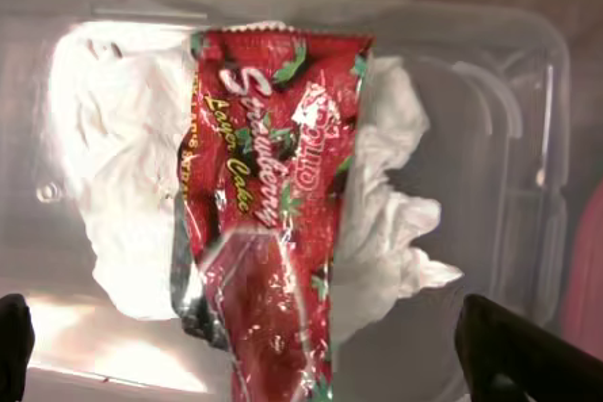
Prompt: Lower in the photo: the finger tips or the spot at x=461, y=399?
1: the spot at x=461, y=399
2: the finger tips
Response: 1

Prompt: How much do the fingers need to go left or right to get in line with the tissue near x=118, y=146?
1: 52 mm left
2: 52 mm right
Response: 1

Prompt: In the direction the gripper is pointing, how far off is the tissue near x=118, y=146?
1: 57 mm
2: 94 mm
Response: 2

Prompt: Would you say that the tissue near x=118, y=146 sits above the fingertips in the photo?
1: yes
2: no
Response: 1

